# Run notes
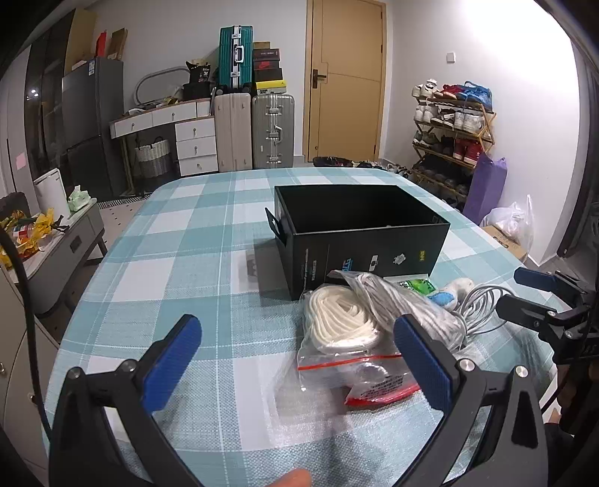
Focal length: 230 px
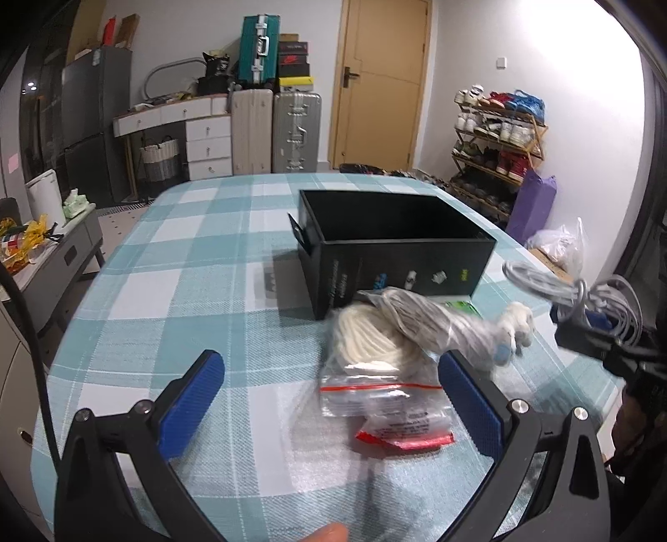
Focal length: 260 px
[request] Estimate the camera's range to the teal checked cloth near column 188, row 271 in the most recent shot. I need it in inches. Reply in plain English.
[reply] The camera is 9.8 in from the teal checked cloth near column 188, row 271 in the most recent shot.
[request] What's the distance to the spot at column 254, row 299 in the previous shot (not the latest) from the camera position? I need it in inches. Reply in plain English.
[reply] Close to 8.7 in.
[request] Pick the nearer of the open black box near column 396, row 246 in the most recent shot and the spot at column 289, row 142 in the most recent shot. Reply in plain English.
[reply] The closer one is the open black box near column 396, row 246 in the most recent shot.
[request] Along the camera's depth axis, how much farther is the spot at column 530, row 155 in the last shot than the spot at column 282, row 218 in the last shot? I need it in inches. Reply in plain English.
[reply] It's 26.4 in farther away.
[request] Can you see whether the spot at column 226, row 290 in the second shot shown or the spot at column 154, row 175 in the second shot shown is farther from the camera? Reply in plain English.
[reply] The spot at column 154, row 175 in the second shot shown lies farther out.
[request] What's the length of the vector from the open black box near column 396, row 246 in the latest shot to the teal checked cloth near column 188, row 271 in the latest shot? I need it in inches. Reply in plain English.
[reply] About 8.5 in, straight-line.
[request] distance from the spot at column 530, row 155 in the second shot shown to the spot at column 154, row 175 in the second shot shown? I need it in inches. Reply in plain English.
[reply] 101.7 in
